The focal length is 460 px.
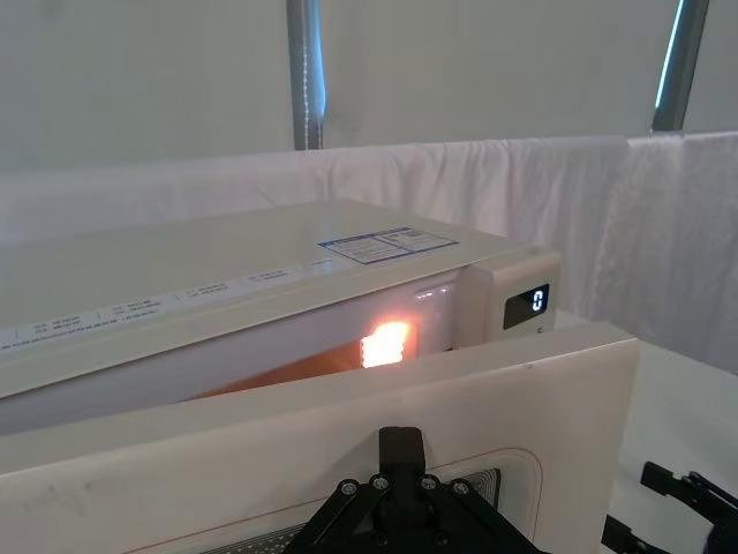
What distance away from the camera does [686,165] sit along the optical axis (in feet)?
3.719

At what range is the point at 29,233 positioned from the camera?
431mm

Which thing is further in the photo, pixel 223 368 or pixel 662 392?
pixel 662 392

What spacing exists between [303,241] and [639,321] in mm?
1192

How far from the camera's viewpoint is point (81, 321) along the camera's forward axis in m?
0.231

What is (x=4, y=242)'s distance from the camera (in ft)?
1.343

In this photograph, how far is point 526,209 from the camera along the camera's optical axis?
850 mm

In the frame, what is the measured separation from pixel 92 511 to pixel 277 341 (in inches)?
4.30

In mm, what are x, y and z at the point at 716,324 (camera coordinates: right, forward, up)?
(1069, 1403, -145)

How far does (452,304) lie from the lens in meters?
0.319

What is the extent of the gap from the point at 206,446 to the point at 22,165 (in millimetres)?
676

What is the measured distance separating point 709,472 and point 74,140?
891mm

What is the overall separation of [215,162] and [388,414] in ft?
1.453

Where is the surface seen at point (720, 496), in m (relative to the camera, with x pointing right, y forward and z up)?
(0.243, 0.317, -0.153)

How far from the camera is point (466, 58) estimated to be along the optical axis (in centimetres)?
101.6

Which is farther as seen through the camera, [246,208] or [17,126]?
[17,126]

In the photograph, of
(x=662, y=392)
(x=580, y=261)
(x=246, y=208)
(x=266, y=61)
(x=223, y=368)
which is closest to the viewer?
(x=223, y=368)

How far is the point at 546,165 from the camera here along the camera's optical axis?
848 mm

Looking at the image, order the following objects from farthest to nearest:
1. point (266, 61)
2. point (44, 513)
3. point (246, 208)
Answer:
point (266, 61), point (246, 208), point (44, 513)

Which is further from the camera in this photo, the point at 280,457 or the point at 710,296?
the point at 710,296

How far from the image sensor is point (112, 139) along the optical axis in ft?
2.240

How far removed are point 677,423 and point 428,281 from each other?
44.2 centimetres

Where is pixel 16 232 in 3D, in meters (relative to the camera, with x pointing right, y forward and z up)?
(-0.334, 0.426, 0.043)
